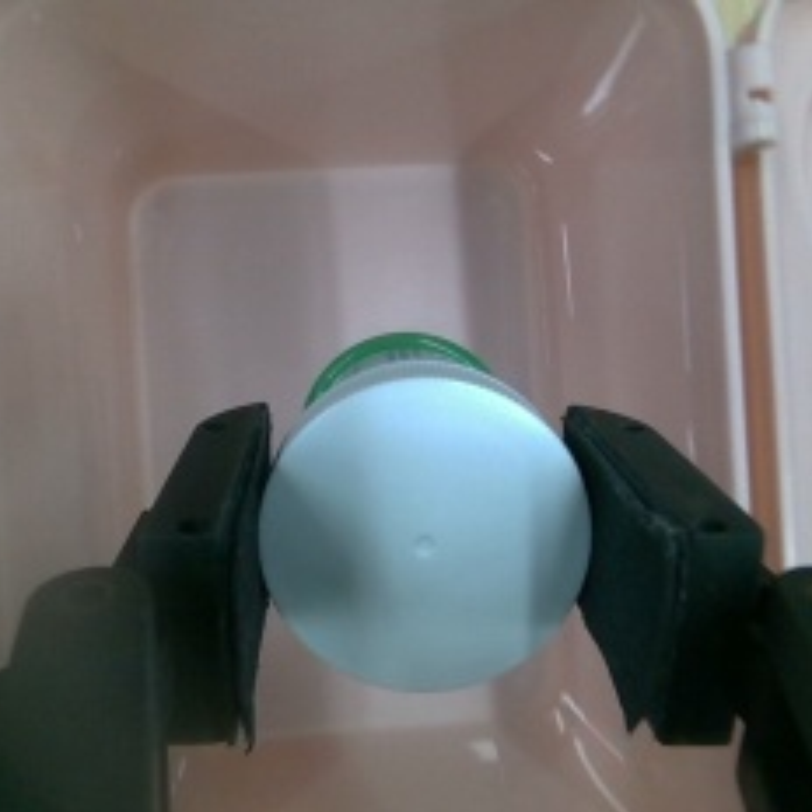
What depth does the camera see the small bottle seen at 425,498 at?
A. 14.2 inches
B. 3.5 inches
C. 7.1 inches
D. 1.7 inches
B
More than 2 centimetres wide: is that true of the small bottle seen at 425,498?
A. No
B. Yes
B
